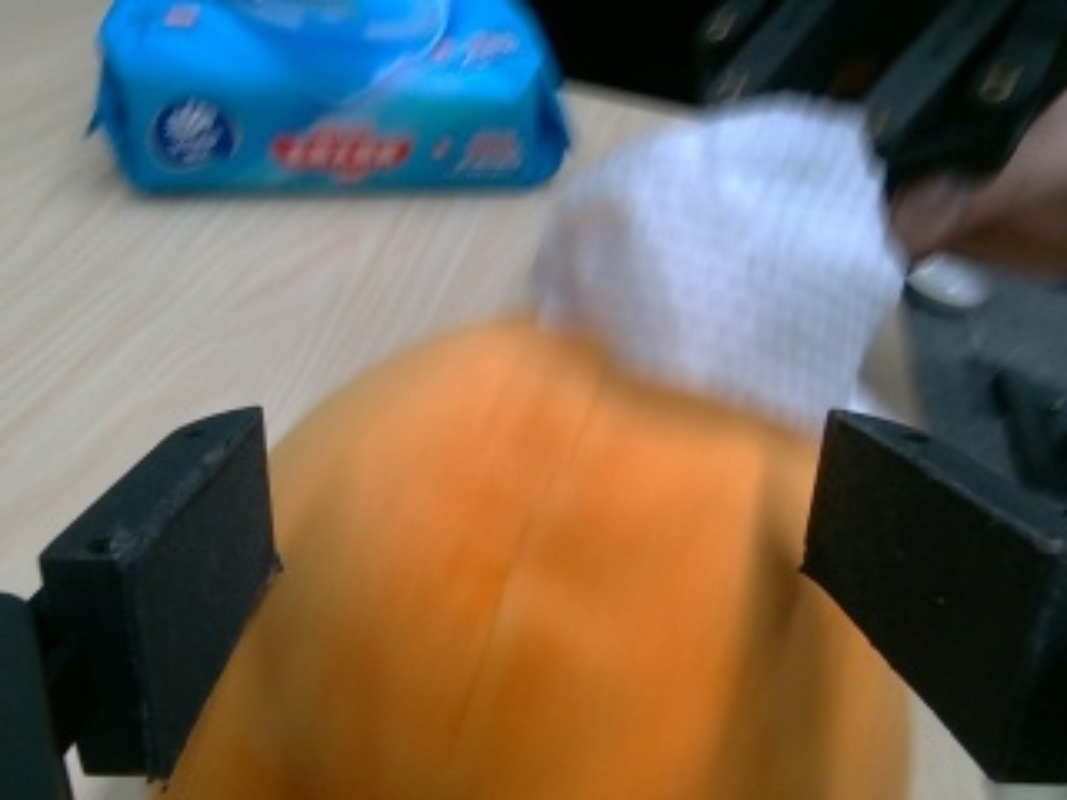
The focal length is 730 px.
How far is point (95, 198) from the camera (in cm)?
32.1
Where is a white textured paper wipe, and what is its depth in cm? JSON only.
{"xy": [718, 258], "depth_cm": 11.8}
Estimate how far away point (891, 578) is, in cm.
7.9
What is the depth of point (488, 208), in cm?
34.3
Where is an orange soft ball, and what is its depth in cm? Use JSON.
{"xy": [541, 631], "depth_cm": 10.4}
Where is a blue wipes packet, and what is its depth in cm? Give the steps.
Location: (308, 95)
Endpoints: (98, 96), (555, 96)
Apparent size = 555 - 98 = 457 px
Physical size ≈ 19.5 cm
Depth = focal length · physical size / apparent size = 730 · 19.5 / 457 = 31.1 cm
